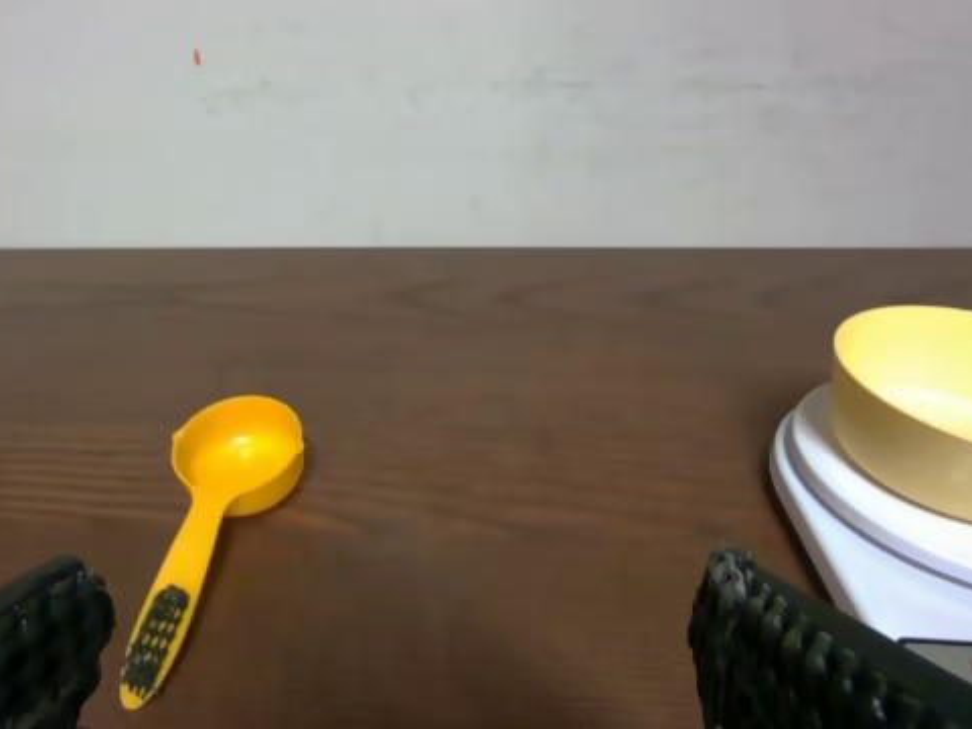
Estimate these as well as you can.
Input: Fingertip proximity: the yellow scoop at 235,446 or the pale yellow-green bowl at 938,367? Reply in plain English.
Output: Looks like the yellow scoop.
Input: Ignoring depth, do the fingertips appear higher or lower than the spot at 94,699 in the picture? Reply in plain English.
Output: The fingertips are higher in the picture.
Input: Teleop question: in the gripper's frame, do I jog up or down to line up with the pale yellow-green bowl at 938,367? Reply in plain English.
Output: The gripper should go down.
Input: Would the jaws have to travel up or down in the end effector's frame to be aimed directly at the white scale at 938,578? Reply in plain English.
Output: Move the gripper down.
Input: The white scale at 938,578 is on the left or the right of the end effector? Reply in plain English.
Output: Should be right.
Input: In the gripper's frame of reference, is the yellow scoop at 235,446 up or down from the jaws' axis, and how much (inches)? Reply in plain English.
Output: Move 4.7 in down.
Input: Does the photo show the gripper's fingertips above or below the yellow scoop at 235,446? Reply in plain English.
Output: The gripper's fingertips appear below the yellow scoop at 235,446 in the photo.
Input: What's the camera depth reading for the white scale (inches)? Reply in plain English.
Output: Depth: 10.0 in.
